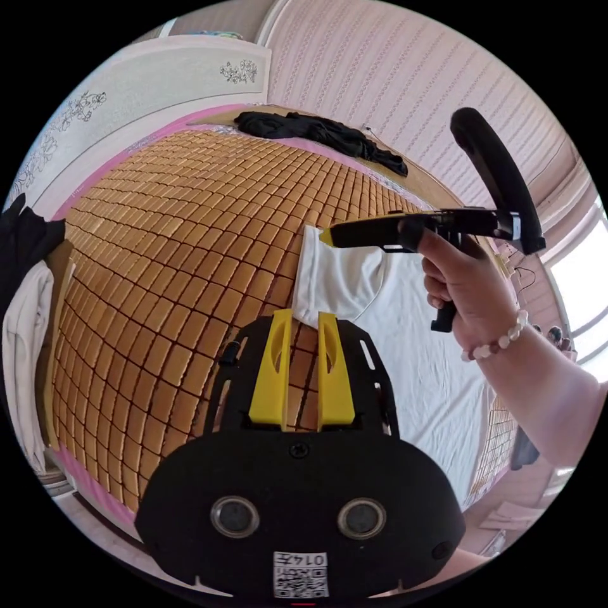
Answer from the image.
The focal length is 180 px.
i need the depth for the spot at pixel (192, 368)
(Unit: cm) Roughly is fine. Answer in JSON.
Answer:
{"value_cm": 16}
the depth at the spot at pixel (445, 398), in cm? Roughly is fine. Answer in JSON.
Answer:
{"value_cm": 25}
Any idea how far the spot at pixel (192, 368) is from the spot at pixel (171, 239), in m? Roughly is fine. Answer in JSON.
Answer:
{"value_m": 0.20}
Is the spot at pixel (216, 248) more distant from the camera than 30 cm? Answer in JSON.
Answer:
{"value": false}
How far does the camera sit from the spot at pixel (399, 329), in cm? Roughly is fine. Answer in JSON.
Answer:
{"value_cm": 27}
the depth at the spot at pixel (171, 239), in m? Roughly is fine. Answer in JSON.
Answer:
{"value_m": 0.21}
